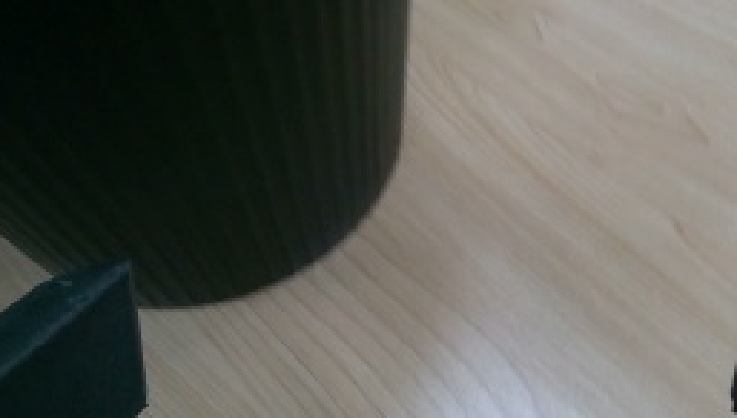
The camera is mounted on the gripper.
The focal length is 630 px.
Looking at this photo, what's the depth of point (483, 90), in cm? That's 31.7 centimetres.
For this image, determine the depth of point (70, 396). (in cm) Close to 7.0 centimetres.
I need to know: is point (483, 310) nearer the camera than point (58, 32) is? No
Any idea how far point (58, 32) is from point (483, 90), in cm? I'd say 22.1 centimetres.
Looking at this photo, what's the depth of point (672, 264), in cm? The depth is 25.5 centimetres.
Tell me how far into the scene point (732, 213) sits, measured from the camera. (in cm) That's 26.7 centimetres.
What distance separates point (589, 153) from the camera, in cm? Maybe 29.0 centimetres.
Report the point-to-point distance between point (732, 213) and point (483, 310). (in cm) Best guess: 12.0 centimetres.
